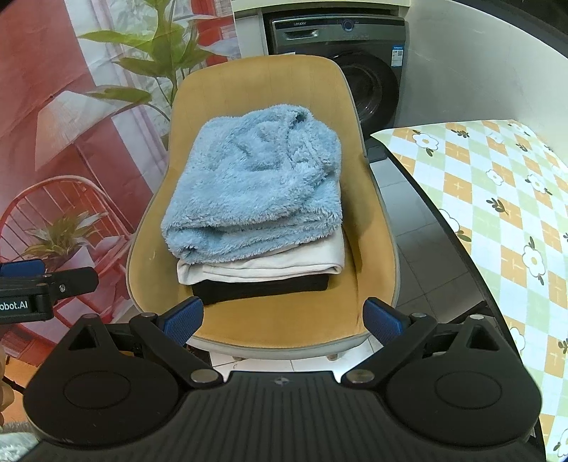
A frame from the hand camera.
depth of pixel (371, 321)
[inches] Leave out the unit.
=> 4.5
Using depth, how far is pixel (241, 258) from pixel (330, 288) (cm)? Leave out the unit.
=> 19.5
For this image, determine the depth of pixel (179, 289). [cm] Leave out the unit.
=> 55.9
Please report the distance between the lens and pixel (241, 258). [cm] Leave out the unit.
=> 46.8
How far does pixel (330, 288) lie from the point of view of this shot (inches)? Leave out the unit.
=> 20.5
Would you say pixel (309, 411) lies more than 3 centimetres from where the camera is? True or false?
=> True
